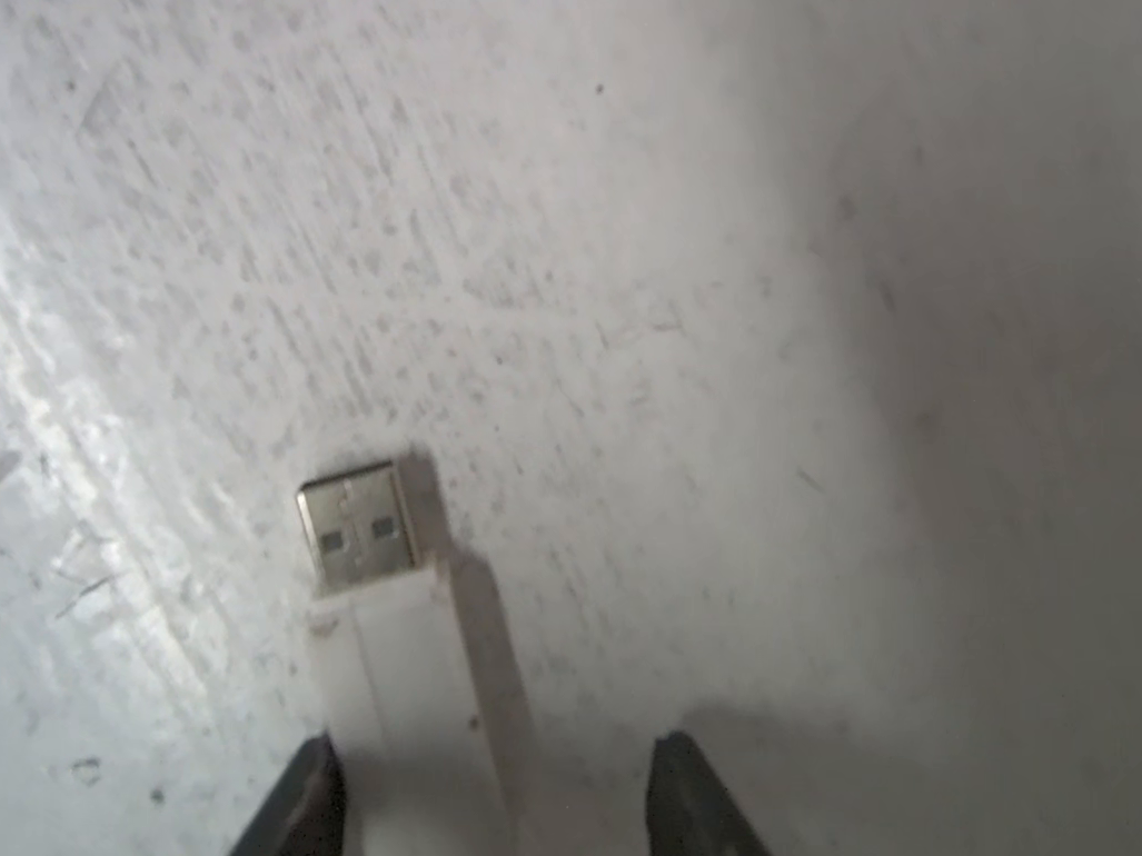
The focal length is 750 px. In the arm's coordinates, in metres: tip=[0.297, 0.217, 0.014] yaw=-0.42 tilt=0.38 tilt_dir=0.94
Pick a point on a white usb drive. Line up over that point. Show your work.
White usb drive: at (420, 729)
Spot straight below the gripper: (503, 777)
Gap right in the image ≈ -0.011 m
Gap up in the image ≈ 0.007 m
Image right, in the arm's axes = (cos(yaw), sin(yaw)) = (cos(-0.42), sin(-0.42)) = (0.913, -0.408)
Image up, in the arm's axes = (-sin(yaw), cos(yaw)) = (0.408, 0.913)
Move = gap right × image right + gap up × image up = -0.011 × (0.913, -0.408) + 0.007 × (0.408, 0.913) = (-0.007, 0.011) m
New position = tip + move = (0.297, 0.217) + (-0.007, 0.011) = (0.290, 0.228) m
Distance to move = √((-0.007)² + 0.011²) = 0.013 m
Lined up before moving (within 0.02 m)? 0.013 < 0.02, so yes
